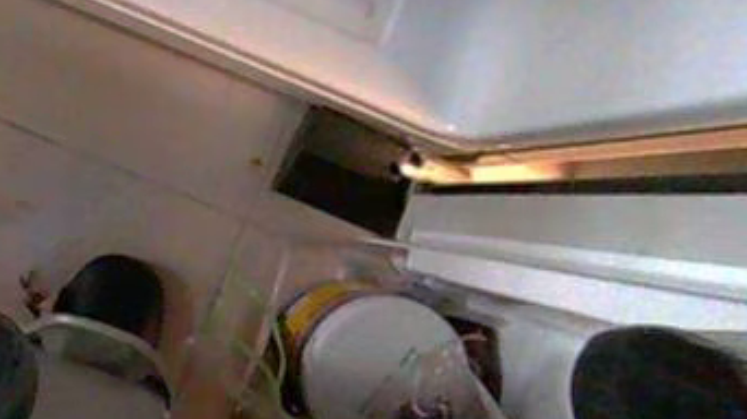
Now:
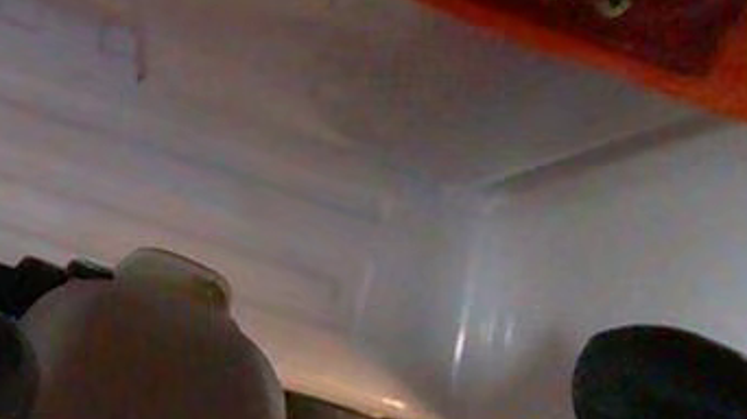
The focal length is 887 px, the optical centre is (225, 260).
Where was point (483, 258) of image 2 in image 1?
out of view
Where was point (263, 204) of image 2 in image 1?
out of view
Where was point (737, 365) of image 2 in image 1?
on the gripper
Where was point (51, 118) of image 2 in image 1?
out of view
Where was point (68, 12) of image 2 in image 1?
out of view
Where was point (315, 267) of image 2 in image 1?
out of view
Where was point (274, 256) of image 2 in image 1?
out of view
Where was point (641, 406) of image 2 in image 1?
on the gripper
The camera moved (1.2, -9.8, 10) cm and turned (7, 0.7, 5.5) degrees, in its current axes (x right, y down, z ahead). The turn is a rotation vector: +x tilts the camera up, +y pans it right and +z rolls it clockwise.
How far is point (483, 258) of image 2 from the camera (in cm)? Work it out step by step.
In image 1: out of view, so can't triangulate
Depth ≈ 38.6 cm
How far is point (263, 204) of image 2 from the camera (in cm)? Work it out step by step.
In image 1: out of view, so can't triangulate
Depth ≈ 37.8 cm
